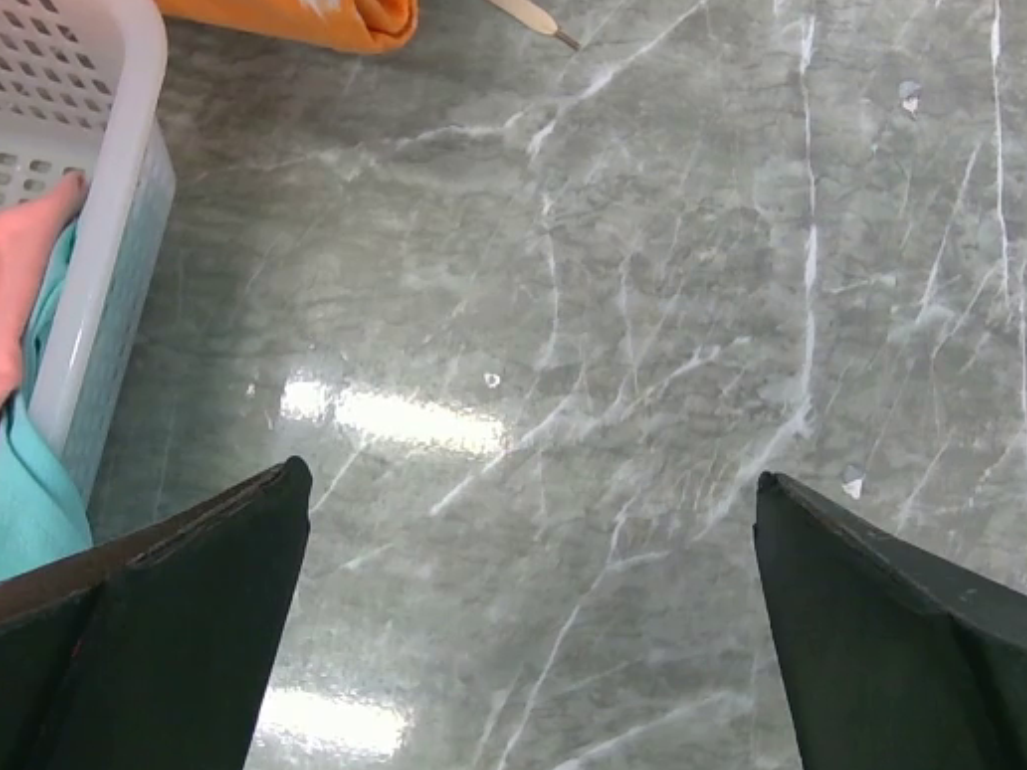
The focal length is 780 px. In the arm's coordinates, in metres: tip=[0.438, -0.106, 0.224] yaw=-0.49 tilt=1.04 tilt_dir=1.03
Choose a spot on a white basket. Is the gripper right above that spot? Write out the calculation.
White basket: at (42, 32)
Going straight down, the gripper lands at: (505, 504)
Error right in the image ≈ -0.182 m
Error up in the image ≈ 0.174 m
Image right, in the arm's axes = (cos(yaw), sin(yaw)) = (cos(-0.49), sin(-0.49)) = (0.882, -0.471)
Image up, in the arm's axes = (-sin(yaw), cos(yaw)) = (0.471, 0.882)
Move = error right × image right + error up × image up = -0.182 × (0.882, -0.471) + 0.174 × (0.471, 0.882) = (-0.079, 0.239) m
New position = tip + move = (0.438, -0.106) + (-0.079, 0.239) = (0.359, 0.133) m
Distance to move = √((-0.079)² + 0.239²) = 0.252 m
Lined up (within 0.02 m)? 0.252 ≥ 0.02, so no
